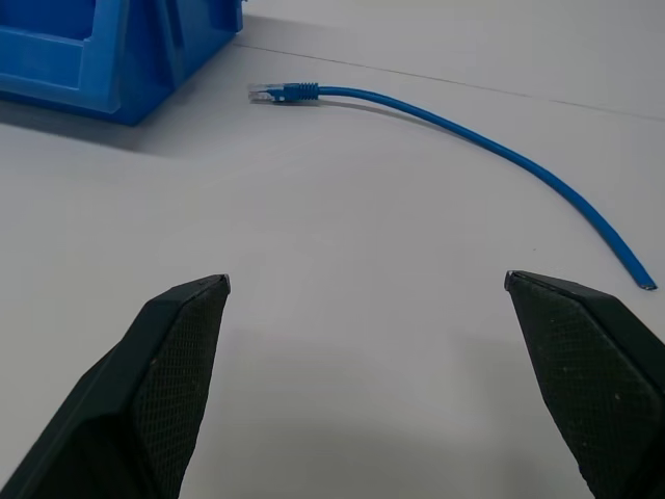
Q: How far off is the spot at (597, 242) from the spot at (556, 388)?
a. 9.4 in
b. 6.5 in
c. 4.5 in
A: c
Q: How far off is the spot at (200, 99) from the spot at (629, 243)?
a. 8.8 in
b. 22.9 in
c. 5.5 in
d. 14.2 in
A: a
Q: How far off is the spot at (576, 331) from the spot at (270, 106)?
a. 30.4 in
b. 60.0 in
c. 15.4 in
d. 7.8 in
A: d
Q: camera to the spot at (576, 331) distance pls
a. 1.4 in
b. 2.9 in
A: b
